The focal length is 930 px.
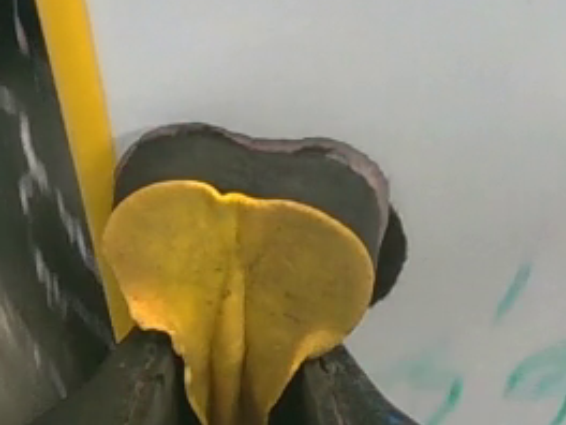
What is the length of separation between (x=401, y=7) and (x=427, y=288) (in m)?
0.046

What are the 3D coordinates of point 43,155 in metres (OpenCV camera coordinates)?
(-0.065, -0.015, 0.252)

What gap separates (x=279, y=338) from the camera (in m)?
0.120

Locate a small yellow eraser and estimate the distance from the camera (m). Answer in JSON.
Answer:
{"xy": [239, 267], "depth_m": 0.117}

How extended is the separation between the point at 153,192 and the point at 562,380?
0.084m

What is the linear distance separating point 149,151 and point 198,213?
0.042 ft

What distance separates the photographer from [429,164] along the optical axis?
13.1 centimetres

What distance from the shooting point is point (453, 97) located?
126 millimetres

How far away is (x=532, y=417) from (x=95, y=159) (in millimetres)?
90

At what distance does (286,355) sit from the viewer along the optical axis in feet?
0.396

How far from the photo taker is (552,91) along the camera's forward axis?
12.6 cm

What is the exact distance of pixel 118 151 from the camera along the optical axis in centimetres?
13.0

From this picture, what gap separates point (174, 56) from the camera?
4.83 inches

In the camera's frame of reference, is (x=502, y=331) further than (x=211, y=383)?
Yes

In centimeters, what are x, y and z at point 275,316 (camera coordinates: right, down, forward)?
(-0.1, 1.3, 11.9)

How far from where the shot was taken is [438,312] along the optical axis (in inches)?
5.83
